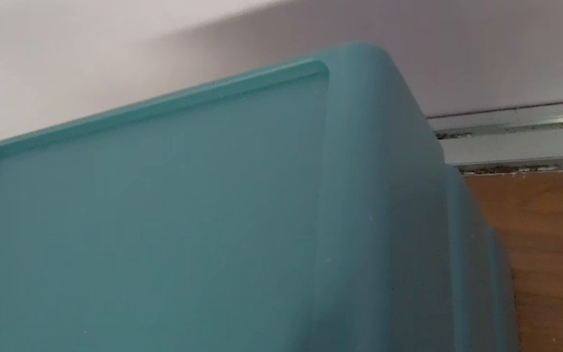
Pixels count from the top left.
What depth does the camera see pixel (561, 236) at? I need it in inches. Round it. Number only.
11
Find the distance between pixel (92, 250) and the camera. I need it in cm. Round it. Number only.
16
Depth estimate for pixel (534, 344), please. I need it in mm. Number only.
275
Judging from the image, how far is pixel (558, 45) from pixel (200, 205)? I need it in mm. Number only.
211
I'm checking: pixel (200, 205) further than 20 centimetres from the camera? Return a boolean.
false
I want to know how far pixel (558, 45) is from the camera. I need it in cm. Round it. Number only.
24
